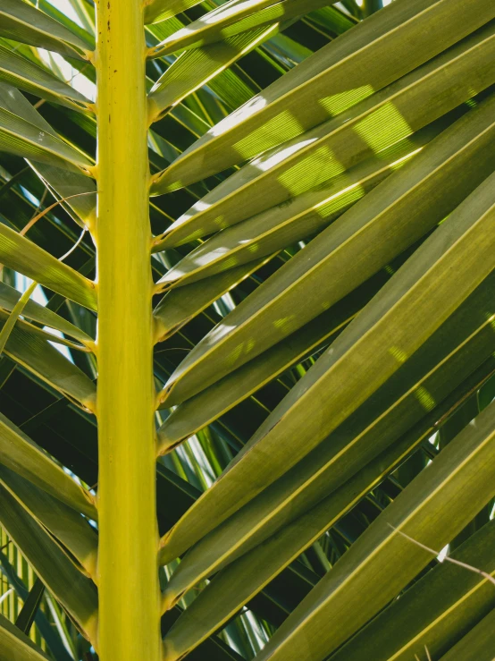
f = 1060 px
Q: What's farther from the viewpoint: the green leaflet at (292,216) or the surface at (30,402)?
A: The surface at (30,402)
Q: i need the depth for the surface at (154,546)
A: 33.6 inches
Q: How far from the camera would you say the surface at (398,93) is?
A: 35.5 inches
